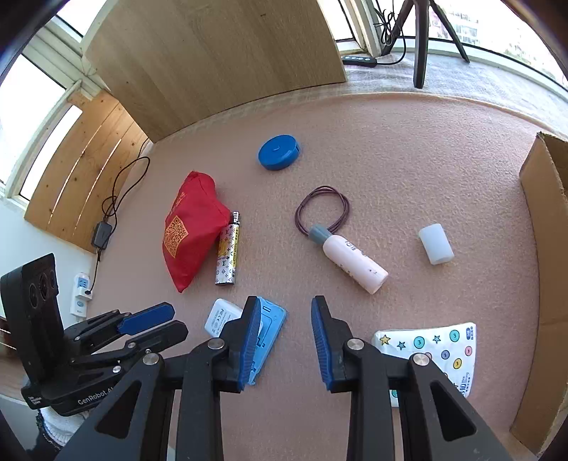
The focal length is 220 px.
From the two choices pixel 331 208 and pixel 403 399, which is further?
pixel 331 208

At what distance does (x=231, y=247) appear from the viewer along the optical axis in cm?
22.0

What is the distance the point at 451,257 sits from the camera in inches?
5.11

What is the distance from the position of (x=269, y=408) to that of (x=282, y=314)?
3.53 inches

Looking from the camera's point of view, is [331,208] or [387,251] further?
[331,208]

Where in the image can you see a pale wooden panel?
[212,53]

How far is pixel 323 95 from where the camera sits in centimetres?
26.9

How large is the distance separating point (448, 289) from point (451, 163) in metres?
0.123

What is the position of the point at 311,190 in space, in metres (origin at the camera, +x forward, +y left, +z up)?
(0.214, -0.026, 0.056)

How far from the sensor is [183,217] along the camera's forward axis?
212mm

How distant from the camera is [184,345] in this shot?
8.54 inches

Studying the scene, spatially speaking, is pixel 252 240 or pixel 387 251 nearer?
pixel 387 251

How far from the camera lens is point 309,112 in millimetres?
262

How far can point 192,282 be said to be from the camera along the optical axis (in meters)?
0.242

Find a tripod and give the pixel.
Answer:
(420, 42)

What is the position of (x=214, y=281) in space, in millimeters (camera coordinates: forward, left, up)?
(227, 77, -38)

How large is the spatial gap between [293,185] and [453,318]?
0.646 feet

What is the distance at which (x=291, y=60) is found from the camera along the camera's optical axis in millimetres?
250

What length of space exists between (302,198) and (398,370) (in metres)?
0.179
